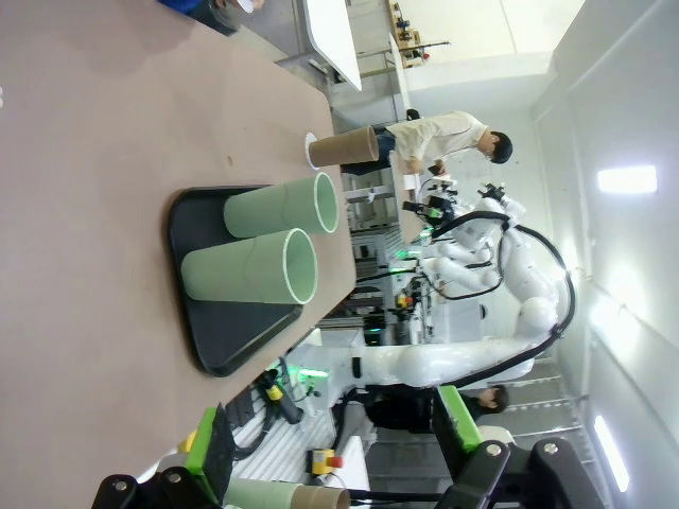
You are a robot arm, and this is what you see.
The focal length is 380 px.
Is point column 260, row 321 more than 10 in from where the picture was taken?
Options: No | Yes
Yes
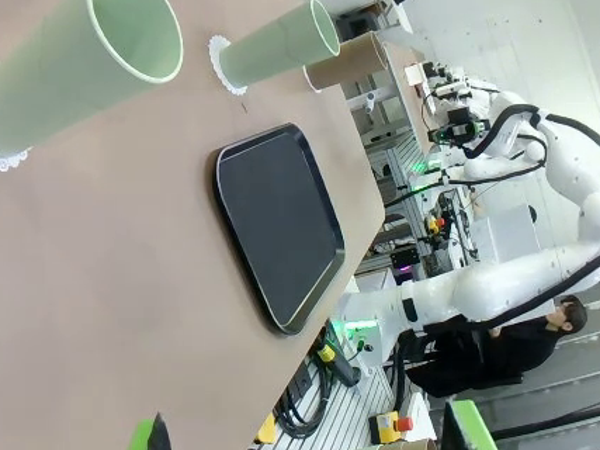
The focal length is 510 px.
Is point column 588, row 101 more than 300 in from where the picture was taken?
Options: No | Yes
No
